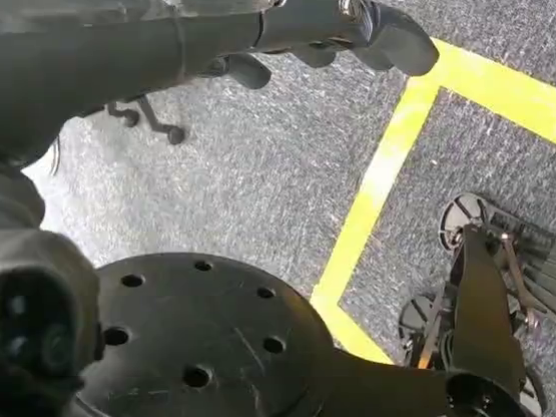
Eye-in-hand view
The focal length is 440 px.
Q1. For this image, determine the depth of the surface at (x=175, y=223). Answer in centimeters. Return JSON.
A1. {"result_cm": 126.3}

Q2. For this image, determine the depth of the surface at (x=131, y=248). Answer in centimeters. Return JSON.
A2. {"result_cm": 149.4}

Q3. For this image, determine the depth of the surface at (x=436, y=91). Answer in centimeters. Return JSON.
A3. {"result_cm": 61.9}

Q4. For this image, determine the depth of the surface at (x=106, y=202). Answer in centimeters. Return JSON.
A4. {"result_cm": 166.0}

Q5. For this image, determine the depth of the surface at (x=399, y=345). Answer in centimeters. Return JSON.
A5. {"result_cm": 71.0}

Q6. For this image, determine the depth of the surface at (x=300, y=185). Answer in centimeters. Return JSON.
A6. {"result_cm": 87.0}

